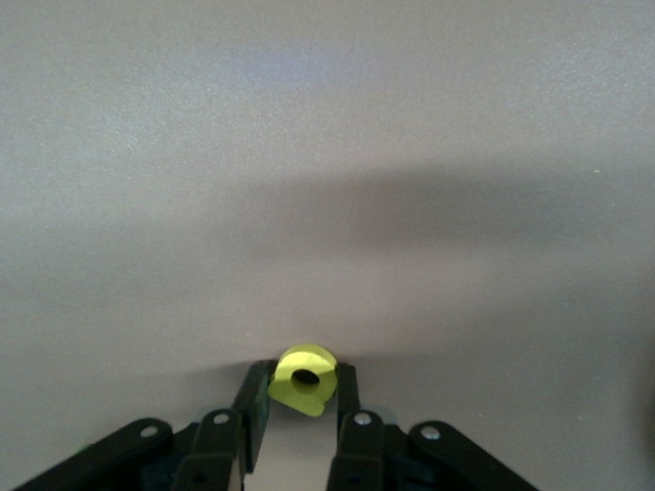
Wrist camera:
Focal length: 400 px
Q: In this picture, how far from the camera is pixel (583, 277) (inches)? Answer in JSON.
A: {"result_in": 5.8}
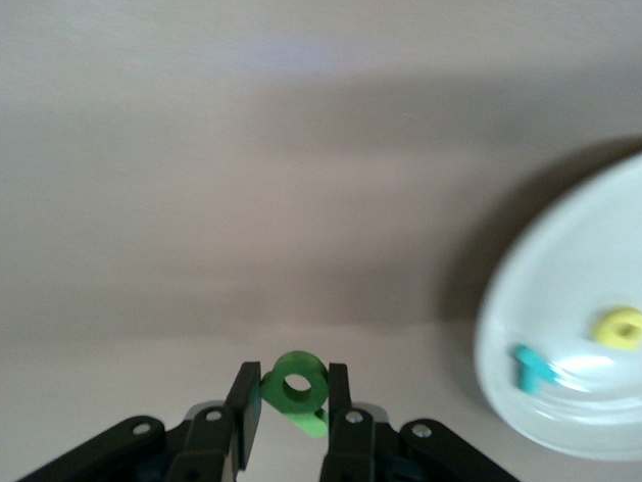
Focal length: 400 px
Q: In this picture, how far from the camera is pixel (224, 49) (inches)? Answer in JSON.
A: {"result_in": 6.8}
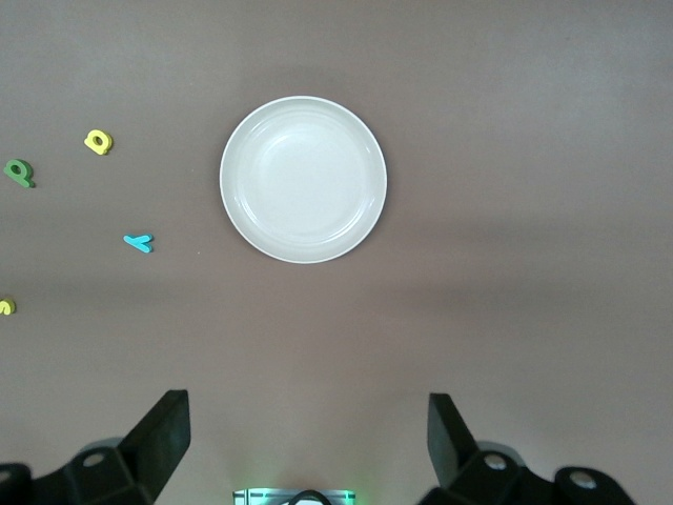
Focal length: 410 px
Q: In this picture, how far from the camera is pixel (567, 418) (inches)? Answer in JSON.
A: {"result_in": 24.5}
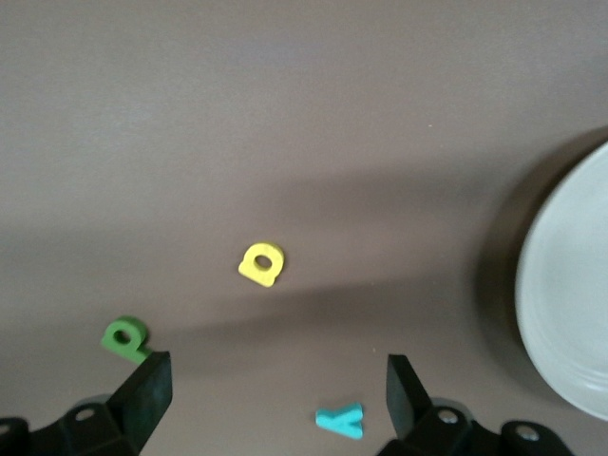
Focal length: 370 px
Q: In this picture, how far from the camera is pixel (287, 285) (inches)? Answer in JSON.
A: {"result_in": 9.5}
